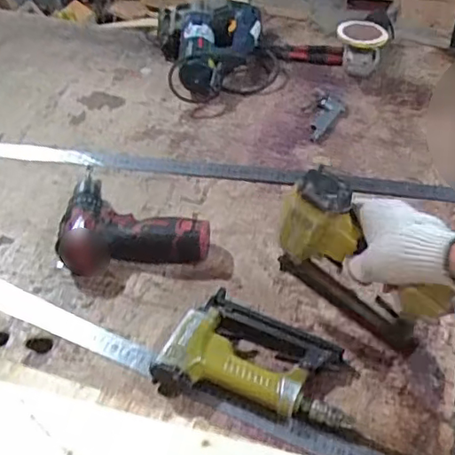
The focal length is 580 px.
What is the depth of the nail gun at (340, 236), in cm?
64.5
